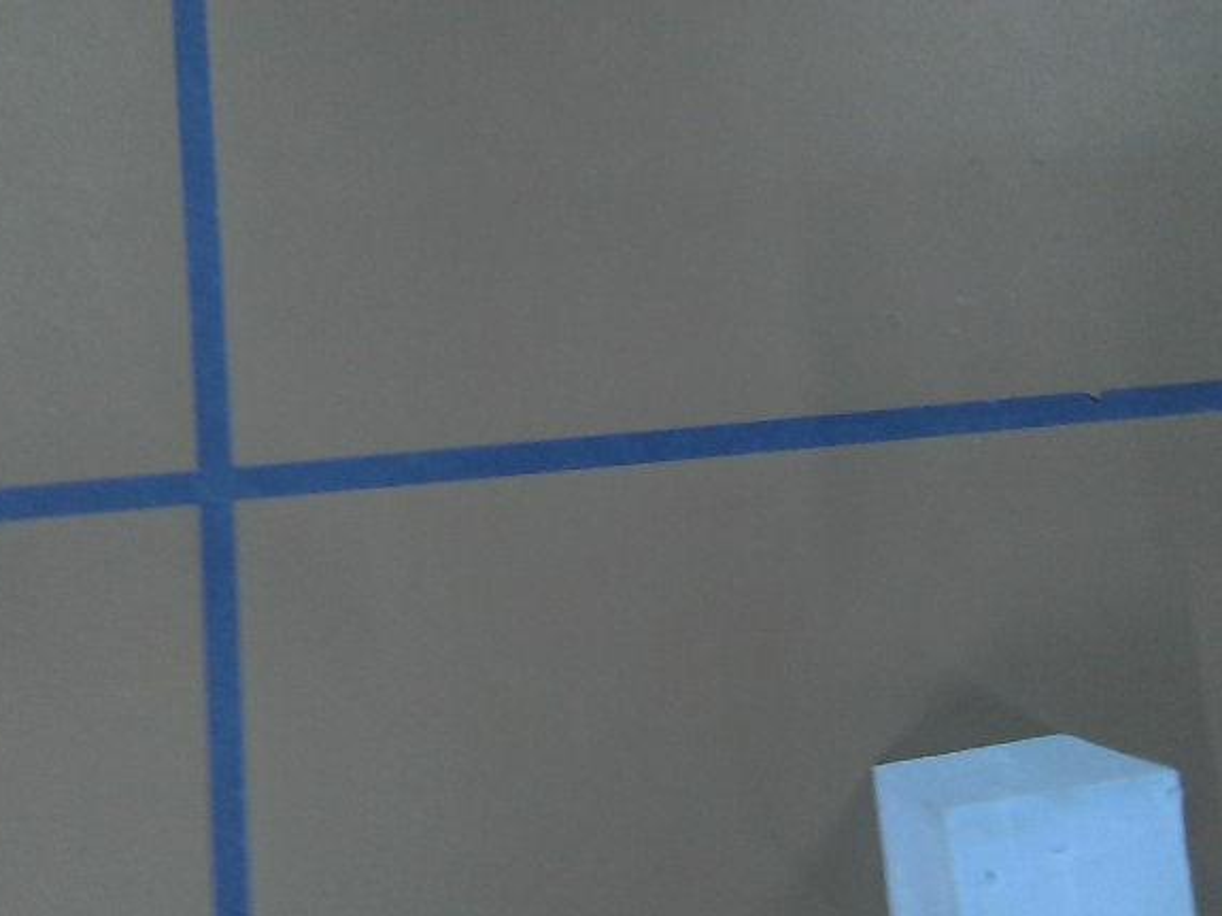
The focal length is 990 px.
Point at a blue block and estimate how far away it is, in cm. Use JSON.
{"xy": [1038, 876], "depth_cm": 23.8}
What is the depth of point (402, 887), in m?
0.285
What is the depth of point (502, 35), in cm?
30.4
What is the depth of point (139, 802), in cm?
28.1
